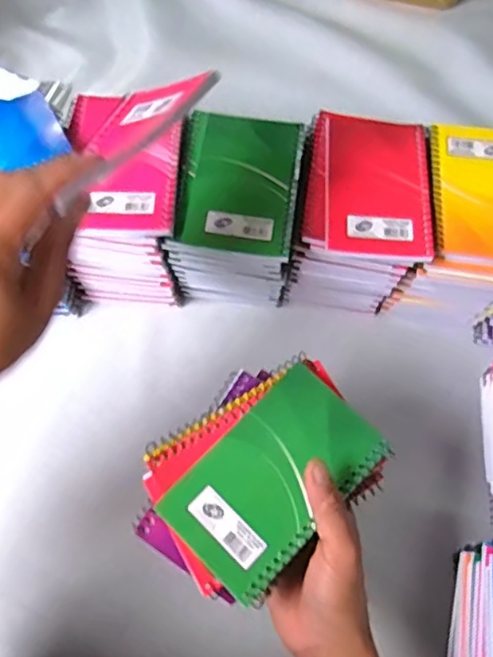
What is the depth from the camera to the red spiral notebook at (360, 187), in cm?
47.7
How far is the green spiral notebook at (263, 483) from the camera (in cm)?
37.0
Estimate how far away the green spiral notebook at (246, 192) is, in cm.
47.0
